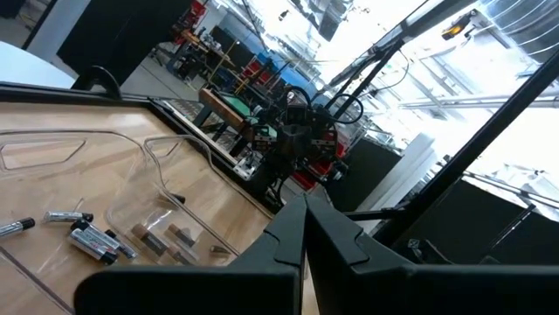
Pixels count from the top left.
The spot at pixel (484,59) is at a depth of 2.9 m.
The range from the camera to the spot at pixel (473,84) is 3.4 m.
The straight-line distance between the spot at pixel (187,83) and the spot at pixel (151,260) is 4.5 m.
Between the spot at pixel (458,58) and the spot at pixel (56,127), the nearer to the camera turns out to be the spot at pixel (56,127).
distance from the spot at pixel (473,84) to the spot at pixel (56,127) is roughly 4.0 m
